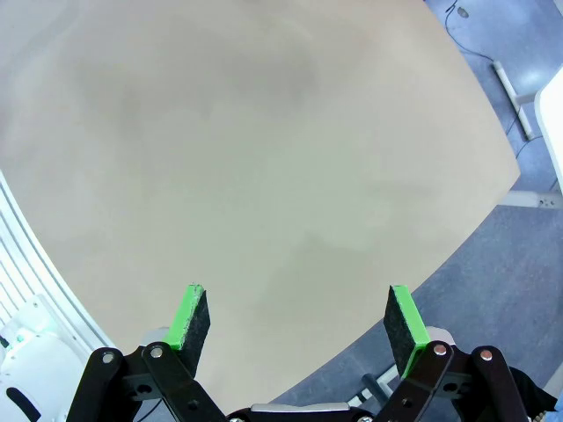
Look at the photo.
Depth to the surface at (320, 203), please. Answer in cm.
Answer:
It's roughly 35.0 centimetres from the lens.
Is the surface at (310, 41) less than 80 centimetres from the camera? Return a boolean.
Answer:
true
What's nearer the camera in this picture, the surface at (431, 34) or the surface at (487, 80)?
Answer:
The surface at (431, 34) is in front.
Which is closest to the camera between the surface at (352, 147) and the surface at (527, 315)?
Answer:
It's the surface at (352, 147).
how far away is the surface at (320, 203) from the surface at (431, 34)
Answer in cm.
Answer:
About 29.4 centimetres, straight-line.
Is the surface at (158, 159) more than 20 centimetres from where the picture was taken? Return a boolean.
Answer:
true
